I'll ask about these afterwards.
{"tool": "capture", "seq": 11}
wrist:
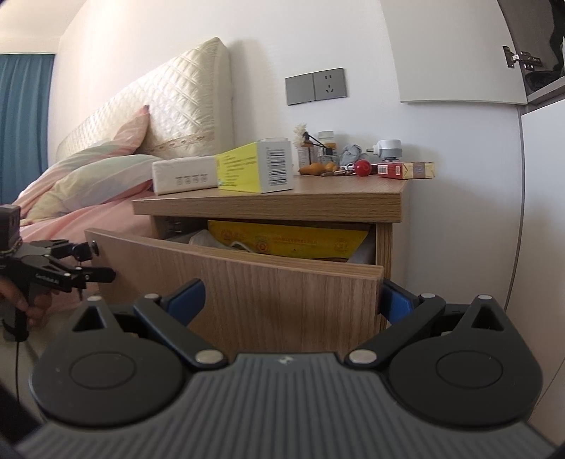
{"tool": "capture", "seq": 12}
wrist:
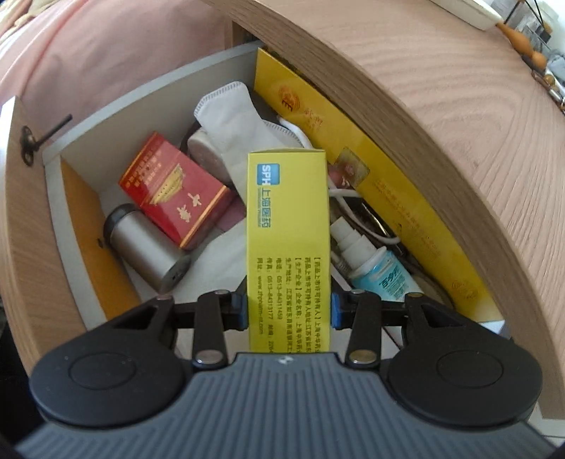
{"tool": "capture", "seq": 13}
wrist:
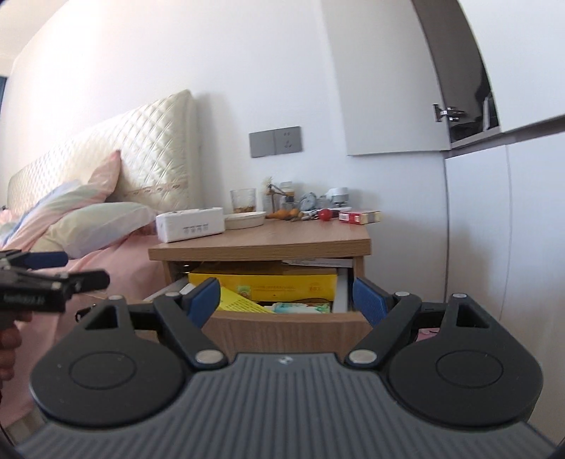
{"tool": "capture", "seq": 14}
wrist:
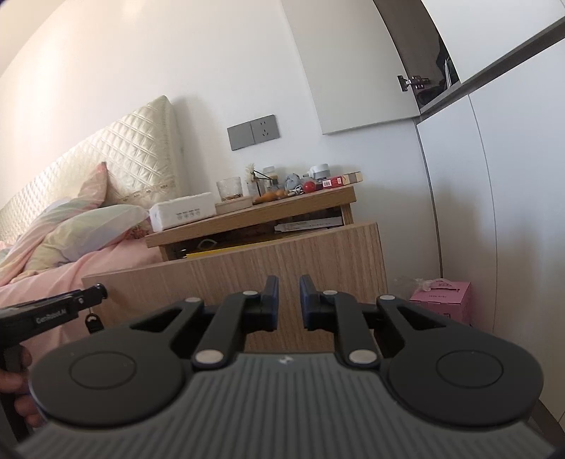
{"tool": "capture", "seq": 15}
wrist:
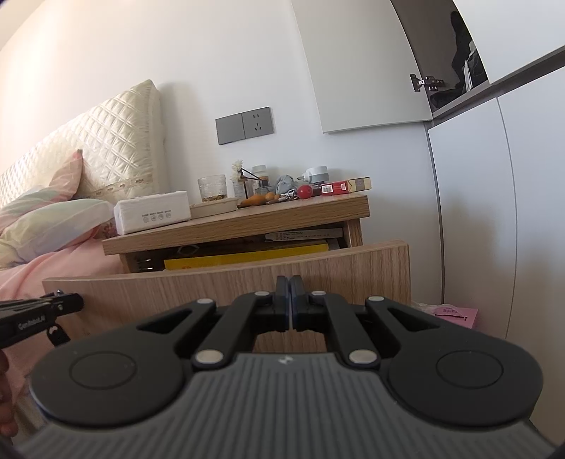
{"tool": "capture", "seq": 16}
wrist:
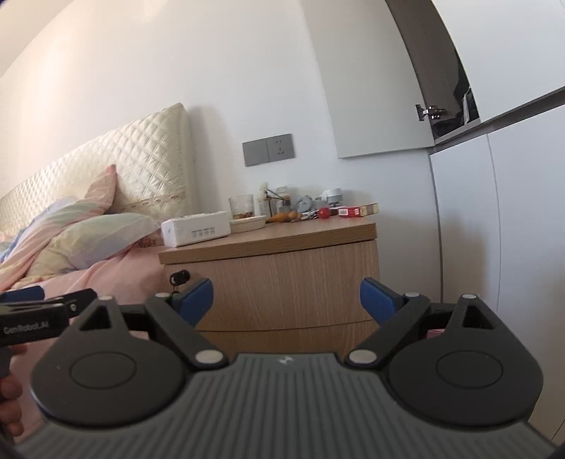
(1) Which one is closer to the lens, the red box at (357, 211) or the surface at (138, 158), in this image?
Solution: The red box at (357, 211) is nearer.
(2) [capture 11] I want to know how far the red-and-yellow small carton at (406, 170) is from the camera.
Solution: Close to 11.9 inches.
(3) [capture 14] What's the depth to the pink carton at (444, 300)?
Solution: Roughly 22.3 inches.
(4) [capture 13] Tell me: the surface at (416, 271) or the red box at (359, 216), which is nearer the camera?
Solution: Going with the red box at (359, 216).
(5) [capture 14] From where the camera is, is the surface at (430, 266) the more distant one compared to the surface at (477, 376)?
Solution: Yes
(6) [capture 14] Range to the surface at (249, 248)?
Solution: Depth: 9.3 inches.
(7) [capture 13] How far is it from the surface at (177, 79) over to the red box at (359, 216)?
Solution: Looks like 34.2 inches.
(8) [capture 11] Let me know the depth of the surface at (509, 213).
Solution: Around 19.1 inches.
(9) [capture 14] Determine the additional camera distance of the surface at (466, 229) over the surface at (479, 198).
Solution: 3.9 inches more distance.
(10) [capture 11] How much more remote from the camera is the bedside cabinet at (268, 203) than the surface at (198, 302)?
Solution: It's 5.4 inches deeper.
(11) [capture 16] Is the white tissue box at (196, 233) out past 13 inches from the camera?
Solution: Yes
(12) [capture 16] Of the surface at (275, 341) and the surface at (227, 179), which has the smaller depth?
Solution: I'd say the surface at (275, 341).
